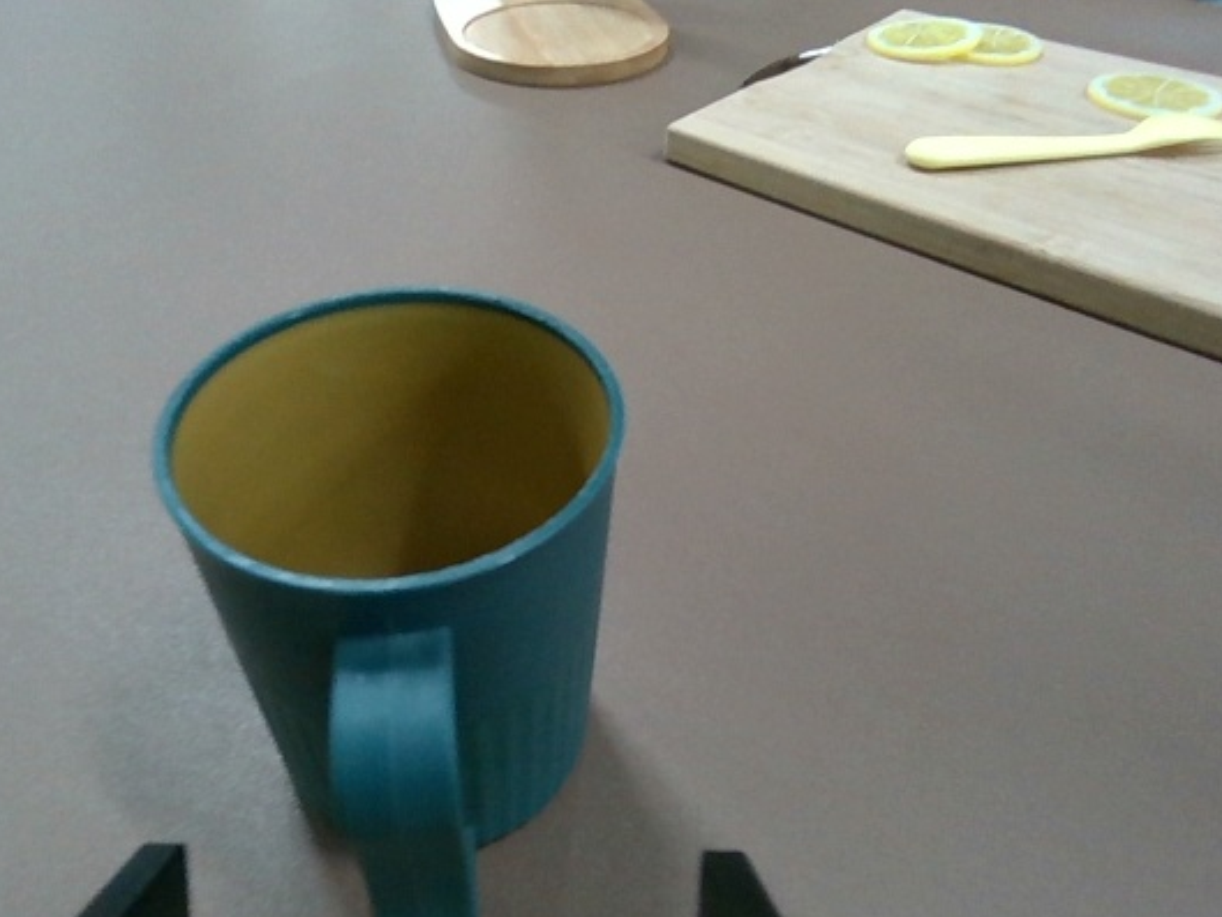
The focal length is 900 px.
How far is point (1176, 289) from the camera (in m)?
0.325
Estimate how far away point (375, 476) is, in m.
0.210
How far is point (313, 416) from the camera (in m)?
0.192
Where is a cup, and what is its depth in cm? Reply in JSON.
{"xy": [384, 470], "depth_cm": 20.9}
